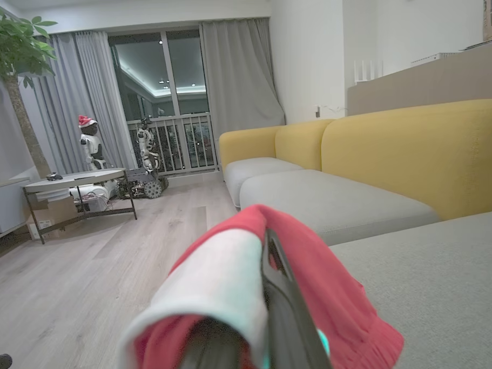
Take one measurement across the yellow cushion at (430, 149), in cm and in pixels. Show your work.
Actual size: about 42.3 cm
Endpoints: (425, 106), (438, 214)
Apparent size = sqrt((438 - 425)^2 + (214 - 106)^2) = 109 px
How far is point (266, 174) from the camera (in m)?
1.907
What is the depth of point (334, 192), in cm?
117.5
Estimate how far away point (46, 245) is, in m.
2.098
